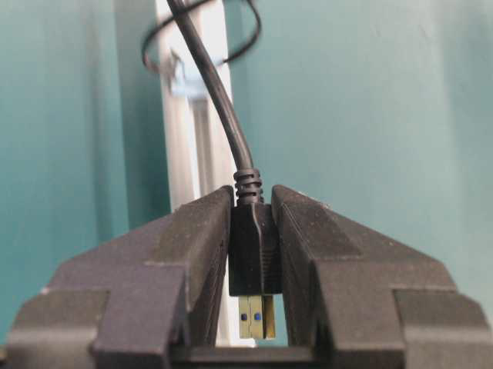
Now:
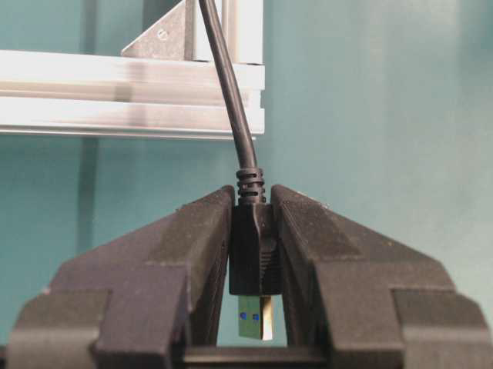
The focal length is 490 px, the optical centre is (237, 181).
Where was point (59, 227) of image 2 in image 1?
out of view
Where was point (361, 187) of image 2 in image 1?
out of view
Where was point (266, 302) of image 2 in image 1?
moved
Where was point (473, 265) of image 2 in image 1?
out of view
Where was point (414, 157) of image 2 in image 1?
out of view
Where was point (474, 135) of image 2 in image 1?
out of view
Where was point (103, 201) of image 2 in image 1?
out of view
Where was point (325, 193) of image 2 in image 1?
out of view
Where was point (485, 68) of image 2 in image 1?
out of view
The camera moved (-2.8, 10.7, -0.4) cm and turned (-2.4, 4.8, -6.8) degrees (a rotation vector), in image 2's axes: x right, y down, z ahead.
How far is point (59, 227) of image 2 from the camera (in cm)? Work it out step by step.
Match in image 1: out of view, so can't triangulate
Depth: about 21.6 cm
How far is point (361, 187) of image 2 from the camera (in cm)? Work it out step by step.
Match in image 1: out of view, so can't triangulate
Depth: about 24.3 cm
